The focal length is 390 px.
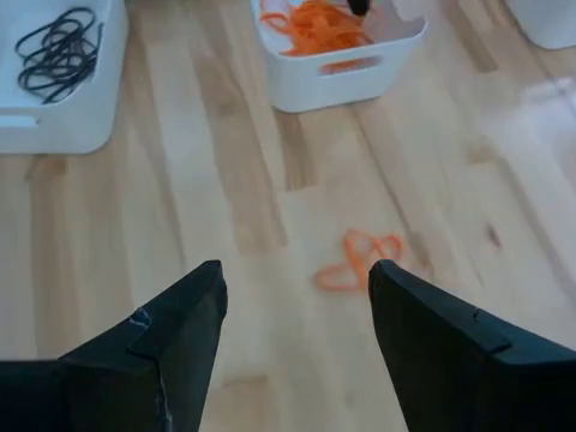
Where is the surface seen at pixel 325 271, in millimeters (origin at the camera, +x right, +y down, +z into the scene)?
(30, 46, 324)

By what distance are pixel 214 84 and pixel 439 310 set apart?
14.23 inches

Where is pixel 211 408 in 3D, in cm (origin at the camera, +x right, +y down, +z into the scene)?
(-5.6, 14.0, 28.0)

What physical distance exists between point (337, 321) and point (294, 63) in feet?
0.67

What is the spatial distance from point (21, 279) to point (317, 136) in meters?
0.28

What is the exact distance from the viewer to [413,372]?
3.32 inches

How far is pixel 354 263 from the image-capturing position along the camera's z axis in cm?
32.8

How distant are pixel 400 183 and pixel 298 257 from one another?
11.7 cm

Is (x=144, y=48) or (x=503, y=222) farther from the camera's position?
(x=144, y=48)

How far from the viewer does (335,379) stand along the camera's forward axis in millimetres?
293

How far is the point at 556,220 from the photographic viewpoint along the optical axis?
0.35 m

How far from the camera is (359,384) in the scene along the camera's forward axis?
29.3 centimetres

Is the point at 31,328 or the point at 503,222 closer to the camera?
the point at 31,328

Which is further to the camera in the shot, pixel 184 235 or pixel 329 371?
pixel 184 235

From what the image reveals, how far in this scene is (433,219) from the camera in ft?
1.14

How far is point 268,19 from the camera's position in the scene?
0.42 metres

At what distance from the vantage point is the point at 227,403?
0.28m
